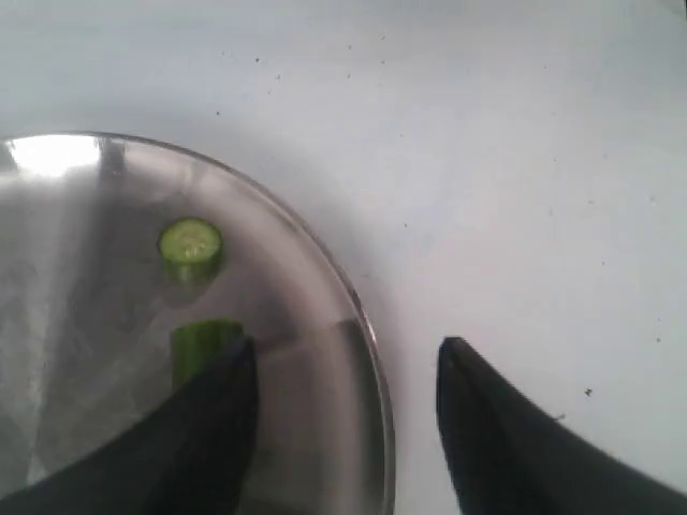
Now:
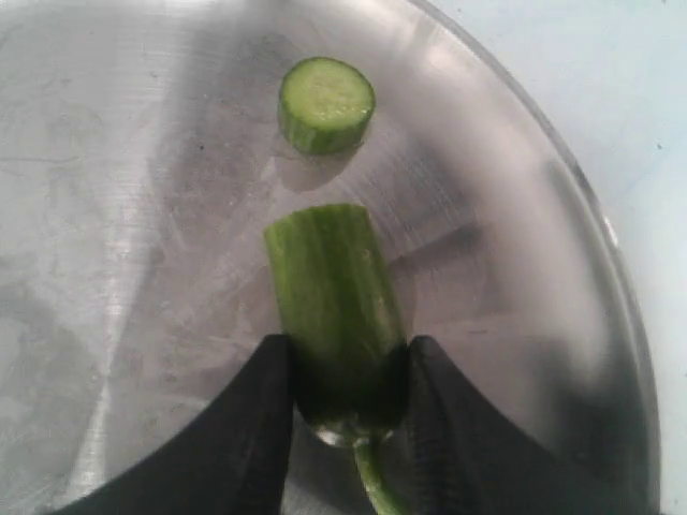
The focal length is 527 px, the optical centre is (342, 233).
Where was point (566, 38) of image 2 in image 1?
[347, 166]
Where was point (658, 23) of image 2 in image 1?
[404, 148]
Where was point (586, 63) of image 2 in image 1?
[361, 180]
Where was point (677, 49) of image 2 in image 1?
[417, 163]
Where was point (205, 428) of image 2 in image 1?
on the gripper
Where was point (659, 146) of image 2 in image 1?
[408, 224]
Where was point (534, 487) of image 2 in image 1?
on the gripper
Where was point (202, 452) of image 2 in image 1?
on the gripper
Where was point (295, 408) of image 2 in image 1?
on the gripper
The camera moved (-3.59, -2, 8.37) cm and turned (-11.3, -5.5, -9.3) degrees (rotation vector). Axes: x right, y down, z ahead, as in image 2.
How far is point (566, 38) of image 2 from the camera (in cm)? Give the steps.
In image 1: (347, 166)
Lens distortion: small
Without the rotation = (347, 166) rotated by (11.3, 5.5, 9.3) degrees = (419, 62)
Shift in x = 419 − 566 = -147 px
Pixels from centre = 419 − 342 = 77 px
Depth = (focal length × move right − pixels from centre × move ahead) ÷ shift = (527 × (-3.59) − 77 × 8.37) ÷ (-147) = (-1891.93 − 644.49) ÷ (-147) = -2536.42 ÷ (-147) = 17.3 cm
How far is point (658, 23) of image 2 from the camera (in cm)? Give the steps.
In image 1: (404, 148)
Lens distortion: small
Without the rotation = (404, 148) rotated by (11.3, 5.5, 9.3) degrees = (483, 51)
Shift in x = 483 − 658 = -175 px
Pixels from centre = 483 − 342 = 141 px
Depth = (focal length × move right − pixels from centre × move ahead) ÷ shift = (527 × (-3.59) − 141 × 8.37) ÷ (-175) = (-1891.93 − 1180.17) ÷ (-175) = -3072.1 ÷ (-175) = 17.6 cm
